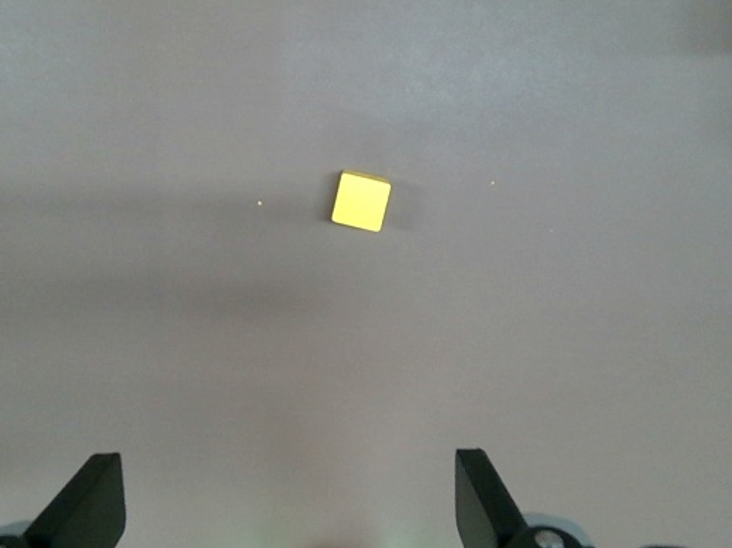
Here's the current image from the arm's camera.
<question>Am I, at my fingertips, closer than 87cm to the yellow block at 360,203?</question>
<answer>yep</answer>
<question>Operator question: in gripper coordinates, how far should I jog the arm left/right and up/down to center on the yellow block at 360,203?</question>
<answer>right: 4.7cm; up: 6.5cm</answer>
